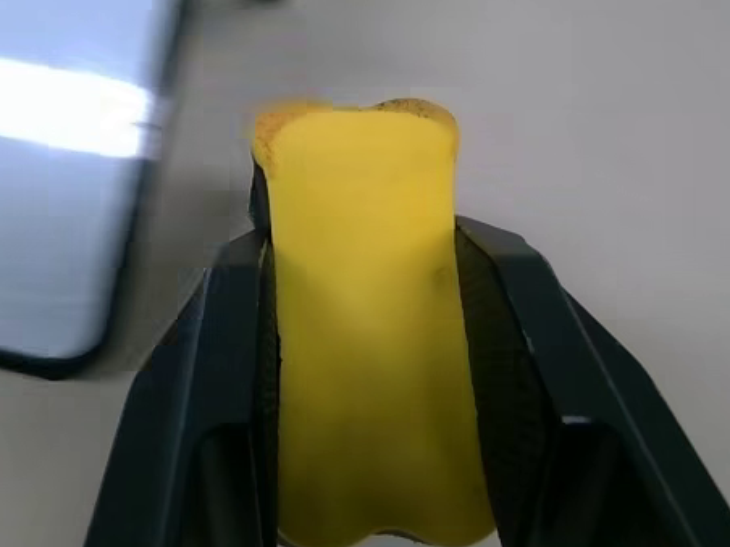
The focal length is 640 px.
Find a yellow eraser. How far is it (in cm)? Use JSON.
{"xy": [364, 320], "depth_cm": 8.4}
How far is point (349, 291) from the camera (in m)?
0.086
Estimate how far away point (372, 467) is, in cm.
8.0
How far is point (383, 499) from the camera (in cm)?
7.9
